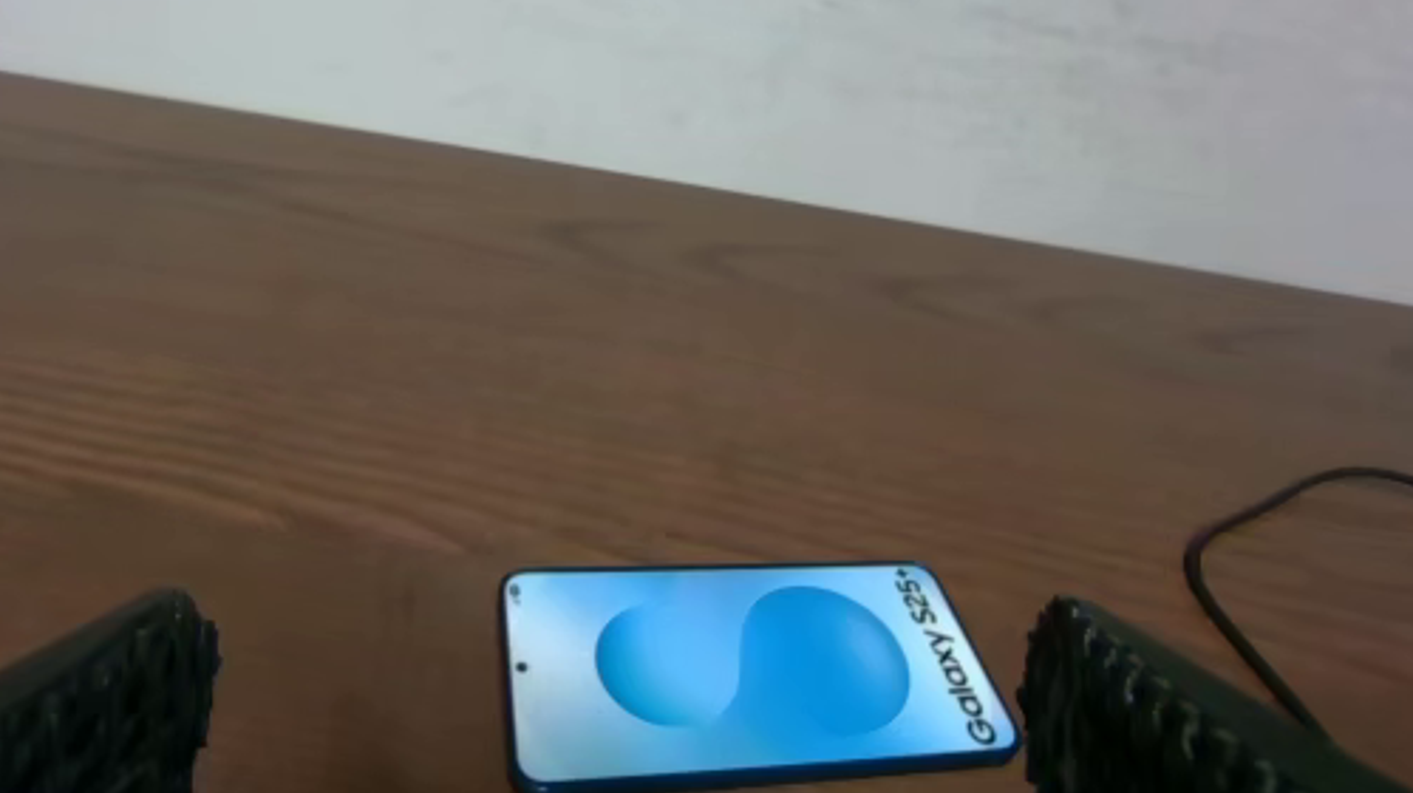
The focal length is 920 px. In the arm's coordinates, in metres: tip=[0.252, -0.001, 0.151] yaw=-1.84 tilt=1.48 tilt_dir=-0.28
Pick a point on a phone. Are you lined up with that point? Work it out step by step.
Phone: pixel (706, 675)
Going straight down, the gripper lands: below the picture
Gap right in the picture ~ 0.051 m
Gap up in the picture ~ 0.122 m
Picture right, in the arm's axes = (cos(yaw), sin(yaw)) = (cos(-1.84), sin(-1.84)) = (-0.266, -0.964)
Picture up, in the arm's axes = (-sin(yaw), cos(yaw)) = (0.964, -0.266)
Move = gap right * picture right + gap up * picture up = 0.051 * (-0.266, -0.964) + 0.122 * (0.964, -0.266) = (0.104, -0.082) m
New position = tip + move = (0.252, -0.001) + (0.104, -0.082) = (0.356, -0.083) m
Distance to move = sqrt(0.104**2 + (-0.082)**2) = 0.132 m
Lined up (within 0.02 m)? 0.132 >= 0.02, so no
